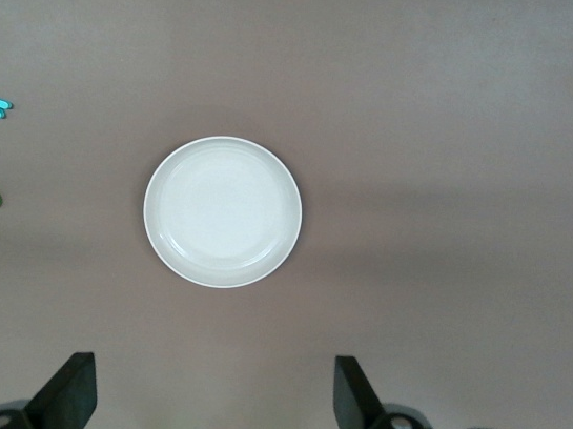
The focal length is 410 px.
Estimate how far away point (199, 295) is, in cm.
56.9
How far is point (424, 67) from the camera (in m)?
0.485
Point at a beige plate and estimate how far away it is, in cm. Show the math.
Position in the image: (223, 211)
Edges: (143, 212), (302, 212)
Span in pixels = 302 − 143 = 159 px
Actual span ≈ 19.9 cm
Depth = focal length × actual span / span in pixels = 410 × 19.9 / 159 = 51.3 cm
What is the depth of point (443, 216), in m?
0.537
